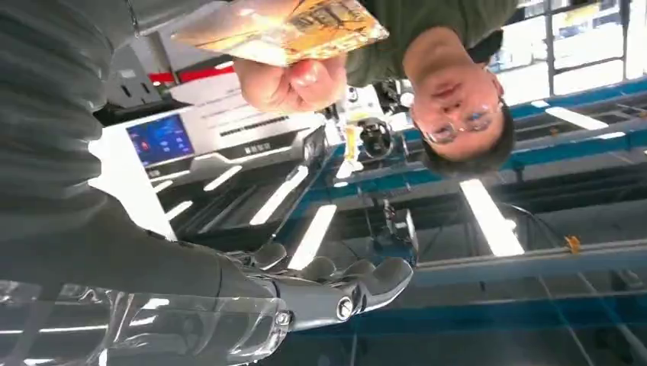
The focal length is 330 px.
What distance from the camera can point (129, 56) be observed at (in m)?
1.271

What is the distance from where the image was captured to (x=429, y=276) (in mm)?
2323

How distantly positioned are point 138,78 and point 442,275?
213.5cm

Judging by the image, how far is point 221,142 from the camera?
346.00 inches

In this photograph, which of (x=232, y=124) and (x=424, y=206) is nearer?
(x=424, y=206)

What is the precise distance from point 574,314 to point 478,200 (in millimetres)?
1377

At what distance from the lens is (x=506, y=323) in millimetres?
1868

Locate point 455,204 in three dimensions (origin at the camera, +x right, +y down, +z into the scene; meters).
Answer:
(1.398, 0.200, 3.507)

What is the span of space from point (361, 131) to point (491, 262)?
1.233 metres

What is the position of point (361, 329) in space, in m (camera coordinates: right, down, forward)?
(0.241, 0.924, 2.122)

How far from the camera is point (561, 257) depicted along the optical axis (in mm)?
2028

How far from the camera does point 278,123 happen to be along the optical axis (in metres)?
8.363

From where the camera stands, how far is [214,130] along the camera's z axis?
342.69 inches

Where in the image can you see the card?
[283,26]

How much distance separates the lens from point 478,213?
2878 mm

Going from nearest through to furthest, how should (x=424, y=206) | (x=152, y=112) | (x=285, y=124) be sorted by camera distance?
(x=152, y=112), (x=424, y=206), (x=285, y=124)

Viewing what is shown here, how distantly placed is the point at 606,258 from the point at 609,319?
351 millimetres

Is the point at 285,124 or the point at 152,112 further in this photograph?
the point at 285,124
